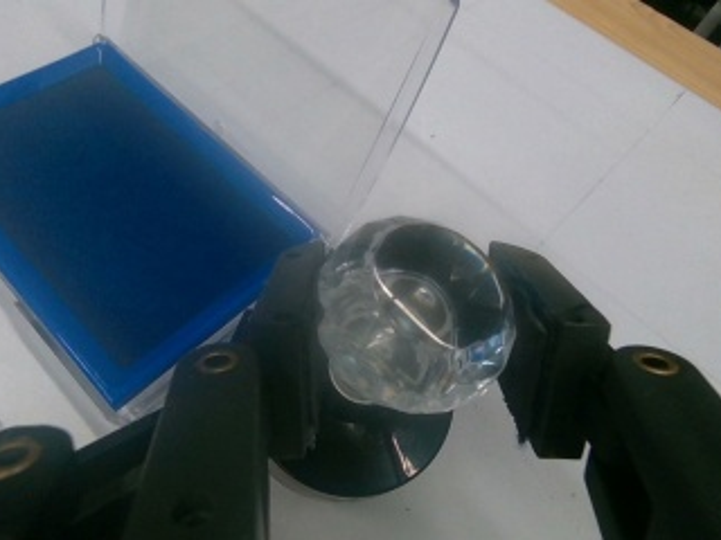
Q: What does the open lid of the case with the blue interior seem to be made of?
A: It seems to be made of clear plastic.
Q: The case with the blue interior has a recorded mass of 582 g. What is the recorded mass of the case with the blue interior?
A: 582 g
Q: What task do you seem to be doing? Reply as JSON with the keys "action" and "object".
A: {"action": "grasping or moving", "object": "clear rounded faceted item"}
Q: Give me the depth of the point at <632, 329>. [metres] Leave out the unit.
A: 0.185
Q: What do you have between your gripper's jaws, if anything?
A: A clear, rounded, faceted object with a hollow opening is between the jaws.
